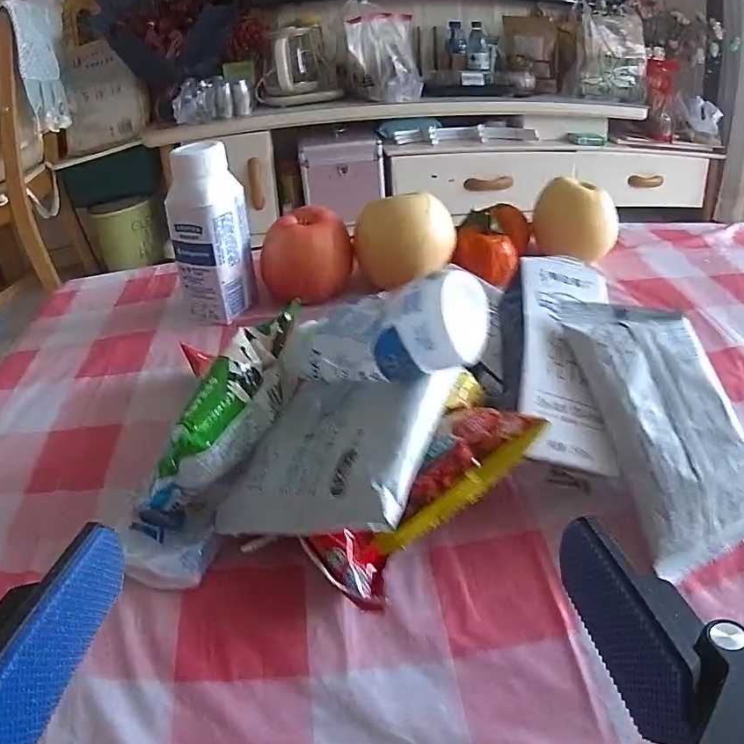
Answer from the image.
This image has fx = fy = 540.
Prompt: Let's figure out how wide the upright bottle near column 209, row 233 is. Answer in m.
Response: about 0.060 m

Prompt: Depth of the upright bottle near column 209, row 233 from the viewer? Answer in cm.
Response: about 37.0 cm

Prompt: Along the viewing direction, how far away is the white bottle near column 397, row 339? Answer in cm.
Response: about 20.5 cm

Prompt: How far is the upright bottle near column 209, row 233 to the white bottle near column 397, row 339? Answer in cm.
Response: about 22.0 cm

